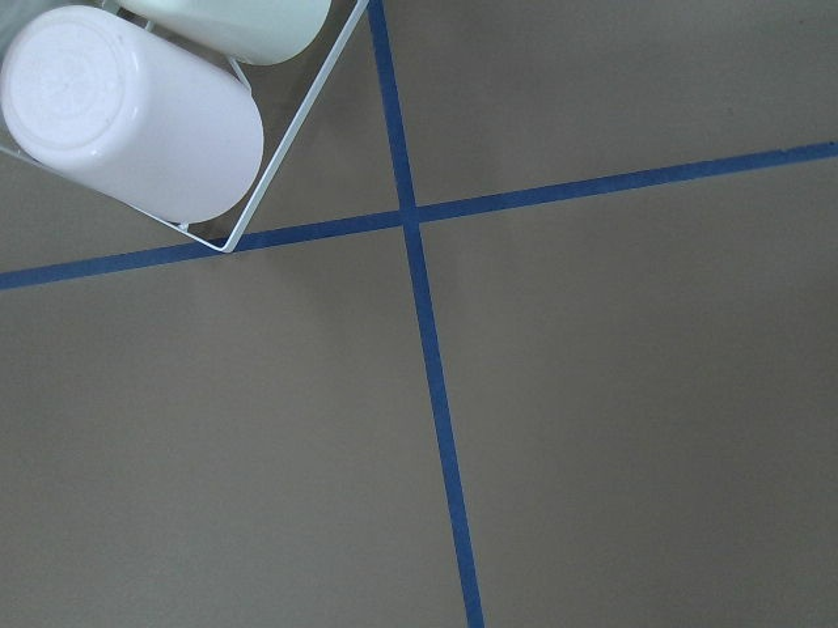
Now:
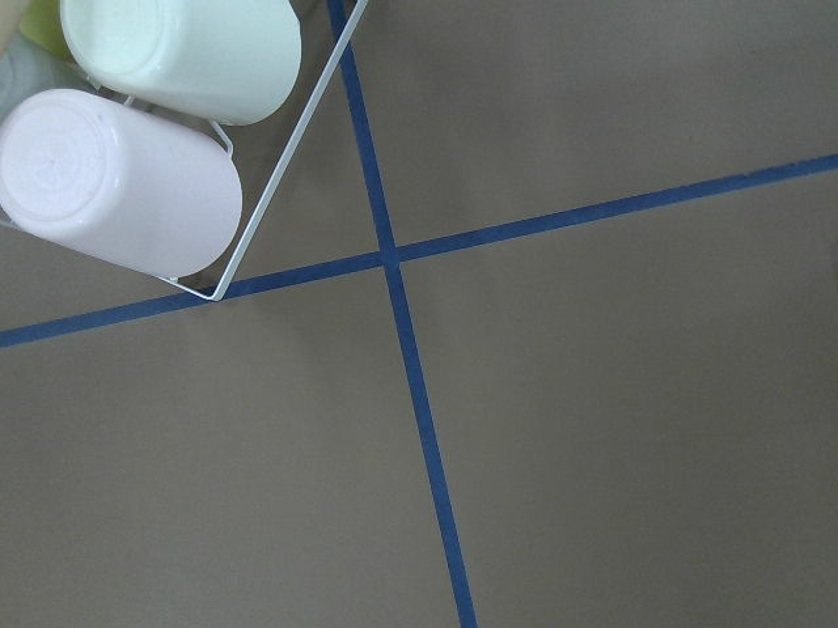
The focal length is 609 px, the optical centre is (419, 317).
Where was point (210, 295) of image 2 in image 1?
[221, 246]
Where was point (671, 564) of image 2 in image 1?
[678, 545]
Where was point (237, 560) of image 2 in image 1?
[238, 520]
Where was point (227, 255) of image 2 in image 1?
[240, 206]
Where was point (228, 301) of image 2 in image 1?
[239, 254]
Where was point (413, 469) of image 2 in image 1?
[422, 436]
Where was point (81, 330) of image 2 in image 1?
[85, 276]
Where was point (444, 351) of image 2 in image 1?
[461, 317]
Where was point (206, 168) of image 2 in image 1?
[228, 105]
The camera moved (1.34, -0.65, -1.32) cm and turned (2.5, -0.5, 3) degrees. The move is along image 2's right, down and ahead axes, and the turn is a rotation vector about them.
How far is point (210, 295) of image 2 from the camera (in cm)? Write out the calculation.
Same point in image 1: (221, 246)
Lens distortion: small
Without the rotation = (221, 246) rotated by (-2.5, 0.5, -3) degrees = (225, 283)
Parallax in x = 225 − 210 = 15 px
Pixels from centre = 225 − 419 = -194 px
Depth = (focal length × move right − pixels from centre × move ahead) ÷ parallax = (609 × 1.34 − (-194) × (-1.32)) ÷ 15 = (816.06 − 256.08) ÷ 15 = 559.98 ÷ 15 = 37.3 cm
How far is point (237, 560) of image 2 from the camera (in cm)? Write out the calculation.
Same point in image 1: (238, 520)
Lens distortion: small
Without the rotation = (238, 520) rotated by (-2.5, 0.5, -3) degrees = (253, 559)
Parallax in x = 253 − 237 = 16 px
Pixels from centre = 253 − 419 = -166 px
Depth = (focal length × move right − pixels from centre × move ahead) ÷ parallax = (609 × 1.34 − (-166) × (-1.32)) ÷ 16 = (816.06 − 219.12) ÷ 16 = 596.94 ÷ 16 = 37.3 cm
